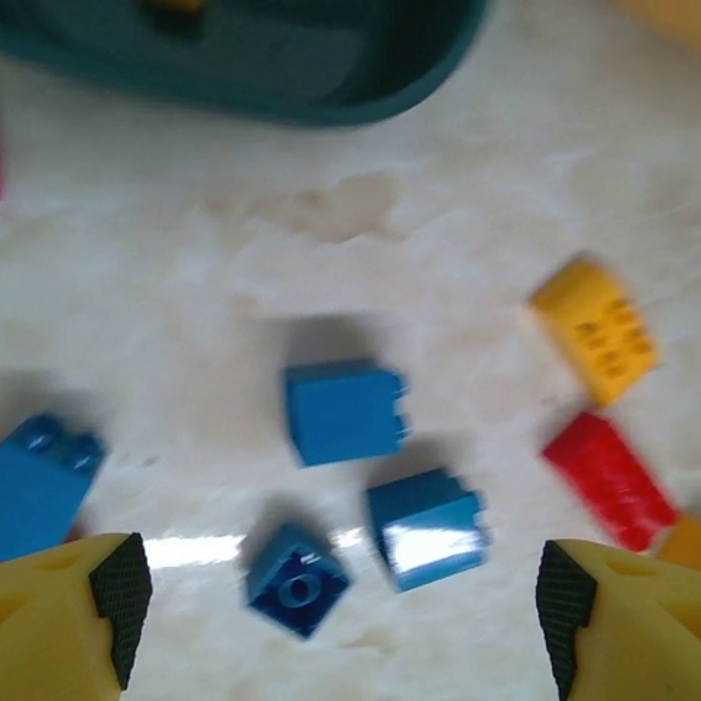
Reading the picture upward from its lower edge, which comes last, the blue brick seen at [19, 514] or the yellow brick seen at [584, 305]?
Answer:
the yellow brick
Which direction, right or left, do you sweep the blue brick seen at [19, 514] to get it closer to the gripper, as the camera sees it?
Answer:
right
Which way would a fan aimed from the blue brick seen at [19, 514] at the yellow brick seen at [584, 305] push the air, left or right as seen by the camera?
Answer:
right
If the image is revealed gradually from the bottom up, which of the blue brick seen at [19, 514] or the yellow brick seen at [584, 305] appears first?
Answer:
the blue brick
